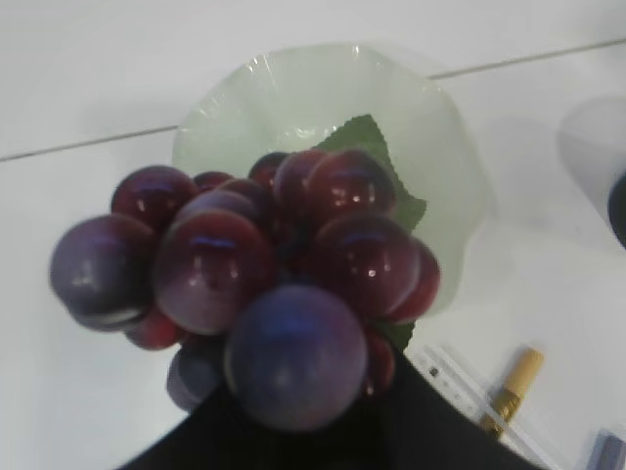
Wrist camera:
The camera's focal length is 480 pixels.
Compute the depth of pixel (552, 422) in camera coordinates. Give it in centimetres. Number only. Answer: 32
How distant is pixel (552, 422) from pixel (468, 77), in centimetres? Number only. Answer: 27
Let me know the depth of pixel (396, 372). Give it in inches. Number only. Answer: 3
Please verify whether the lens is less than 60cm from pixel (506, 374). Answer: yes
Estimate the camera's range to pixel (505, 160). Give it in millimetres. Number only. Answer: 378
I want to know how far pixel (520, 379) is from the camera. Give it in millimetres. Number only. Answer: 322
